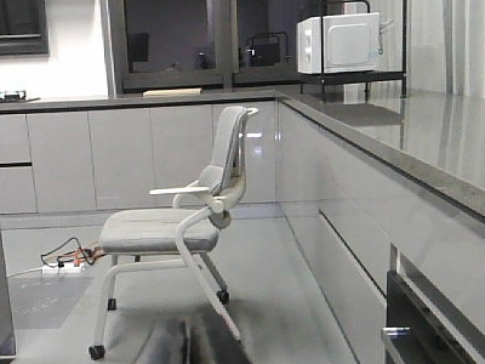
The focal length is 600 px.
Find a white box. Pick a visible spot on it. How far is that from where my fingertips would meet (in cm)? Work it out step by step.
Where the fingertips would meet: pixel (187, 361), depth ≈ 12.0 cm
White box: pixel (352, 34), depth ≈ 261.8 cm
Forward = object depth − fingertip depth = 261.8 − 12.0 = 249.8 cm
Right of the fingertips ≈ 72.1 cm
Down from the fingertips ≈ -79.8 cm
Distance = √(forward² + right² + down²) = √(249.8² + 72.1² + (-79.8)²) = 272.0 cm
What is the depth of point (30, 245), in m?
3.592
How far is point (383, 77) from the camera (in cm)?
260.5
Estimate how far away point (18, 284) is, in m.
2.960
